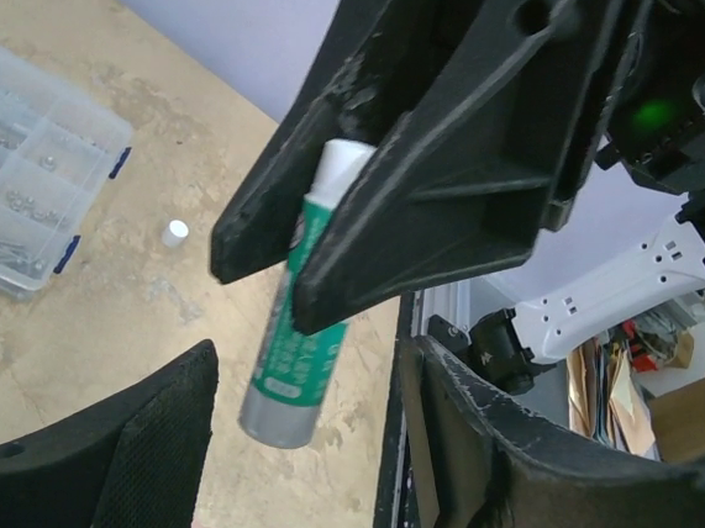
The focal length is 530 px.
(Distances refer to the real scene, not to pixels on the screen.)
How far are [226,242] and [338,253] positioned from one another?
2.9 centimetres

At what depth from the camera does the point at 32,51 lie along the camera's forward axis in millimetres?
530

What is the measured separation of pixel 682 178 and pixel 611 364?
0.756m

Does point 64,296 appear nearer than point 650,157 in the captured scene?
No

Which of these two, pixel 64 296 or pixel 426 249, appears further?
pixel 64 296

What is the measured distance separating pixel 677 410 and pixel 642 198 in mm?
1076

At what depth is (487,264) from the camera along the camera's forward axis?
0.145 metres

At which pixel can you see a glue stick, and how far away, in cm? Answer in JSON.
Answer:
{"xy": [298, 367], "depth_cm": 12.3}

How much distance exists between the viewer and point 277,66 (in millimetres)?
724

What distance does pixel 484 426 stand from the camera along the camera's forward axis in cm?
8.5

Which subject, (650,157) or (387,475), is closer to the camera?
(650,157)

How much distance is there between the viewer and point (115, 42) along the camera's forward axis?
2.019 feet

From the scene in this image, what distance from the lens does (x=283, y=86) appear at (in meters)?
0.743

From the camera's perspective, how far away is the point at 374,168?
112 mm

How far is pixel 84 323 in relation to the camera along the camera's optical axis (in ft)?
1.398

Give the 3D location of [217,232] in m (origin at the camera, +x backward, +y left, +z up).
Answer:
(-0.120, 0.031, 0.007)

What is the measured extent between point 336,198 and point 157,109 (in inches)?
21.82

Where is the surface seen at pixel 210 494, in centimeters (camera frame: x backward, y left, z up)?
(-42.3, 11.4, -18.4)

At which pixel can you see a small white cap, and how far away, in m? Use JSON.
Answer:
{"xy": [174, 232], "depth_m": 0.509}
